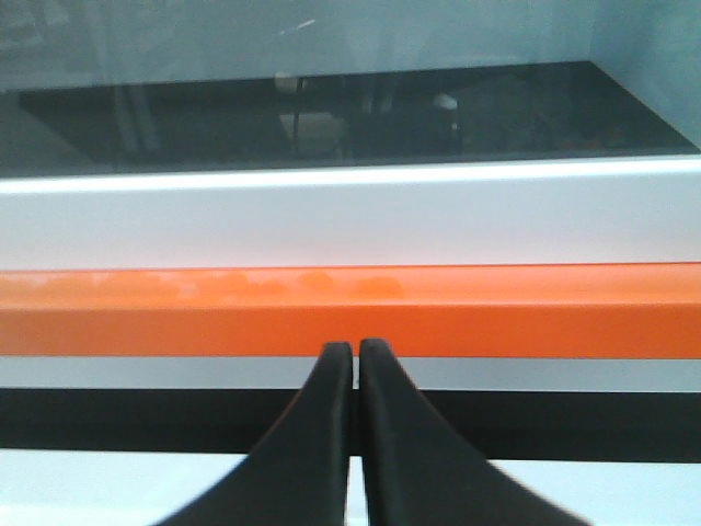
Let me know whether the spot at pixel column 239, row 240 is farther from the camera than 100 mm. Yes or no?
Yes
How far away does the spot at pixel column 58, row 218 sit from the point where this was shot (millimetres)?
199 mm
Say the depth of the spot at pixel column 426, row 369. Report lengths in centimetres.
22.3 cm
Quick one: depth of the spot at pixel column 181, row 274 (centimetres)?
20.4 cm
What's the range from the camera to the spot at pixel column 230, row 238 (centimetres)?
19.9 cm
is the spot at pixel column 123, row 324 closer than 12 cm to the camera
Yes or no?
No
